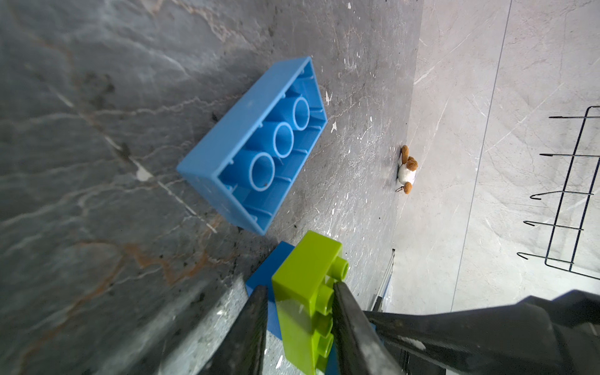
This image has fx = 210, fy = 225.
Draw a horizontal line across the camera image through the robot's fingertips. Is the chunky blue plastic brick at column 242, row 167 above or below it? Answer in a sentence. In the camera image, the chunky blue plastic brick at column 242, row 167 is above the robot's fingertips.
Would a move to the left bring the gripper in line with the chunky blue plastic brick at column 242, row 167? yep
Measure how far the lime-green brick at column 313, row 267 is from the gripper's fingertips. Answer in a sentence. The separation between the fingertips and the lime-green brick at column 313, row 267 measures 1.7 centimetres.
